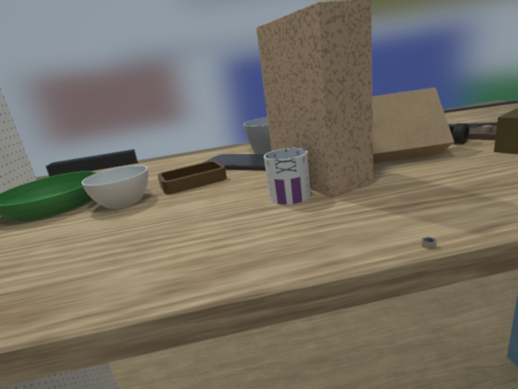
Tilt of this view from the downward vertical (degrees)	70 deg
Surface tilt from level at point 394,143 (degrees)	53 deg
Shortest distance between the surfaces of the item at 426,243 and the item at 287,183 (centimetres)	14 centimetres
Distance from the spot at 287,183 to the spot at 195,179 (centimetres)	16 centimetres
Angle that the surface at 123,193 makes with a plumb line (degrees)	22 deg
